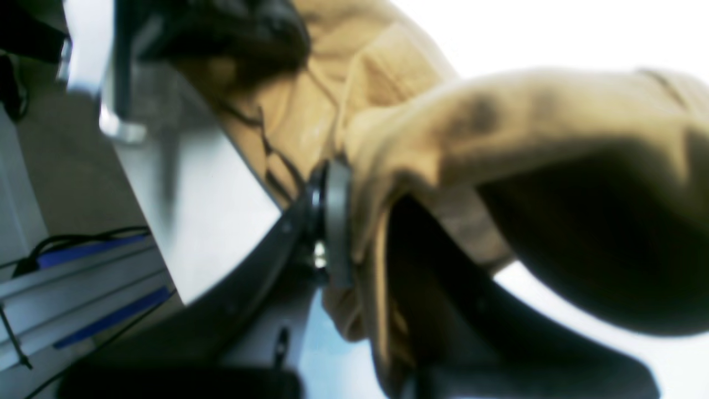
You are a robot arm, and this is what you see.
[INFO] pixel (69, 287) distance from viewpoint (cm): 26.2
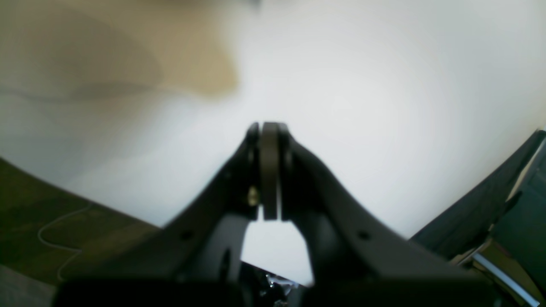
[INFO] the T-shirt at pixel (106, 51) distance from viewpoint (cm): 10.7
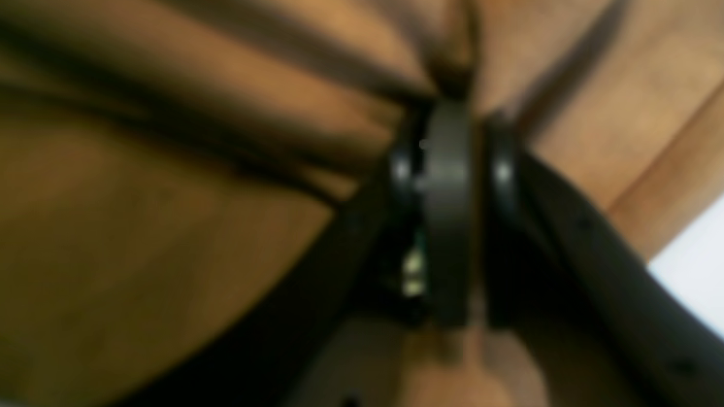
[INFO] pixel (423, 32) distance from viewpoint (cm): 11.0
